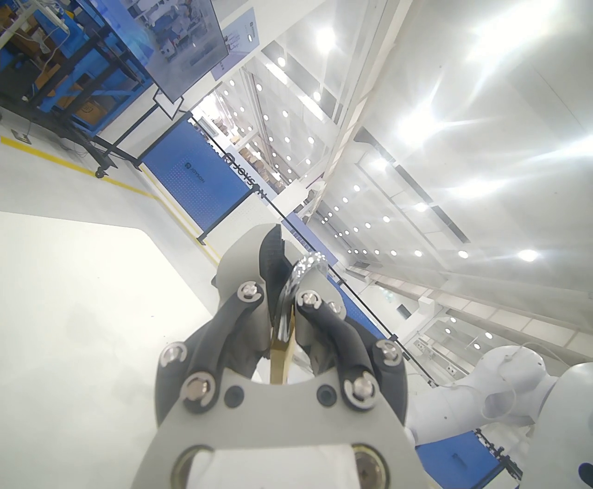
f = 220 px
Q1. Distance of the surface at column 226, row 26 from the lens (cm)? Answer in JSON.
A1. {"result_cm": 265.3}

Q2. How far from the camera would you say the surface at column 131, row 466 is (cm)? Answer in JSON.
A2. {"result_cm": 24.2}

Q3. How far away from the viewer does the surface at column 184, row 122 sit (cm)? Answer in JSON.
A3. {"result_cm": 340.2}

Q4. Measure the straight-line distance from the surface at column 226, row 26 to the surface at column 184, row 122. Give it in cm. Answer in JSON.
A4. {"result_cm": 141.4}

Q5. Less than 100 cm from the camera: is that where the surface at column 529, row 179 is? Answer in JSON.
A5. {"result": false}

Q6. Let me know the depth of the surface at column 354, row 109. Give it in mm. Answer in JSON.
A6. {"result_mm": 4297}

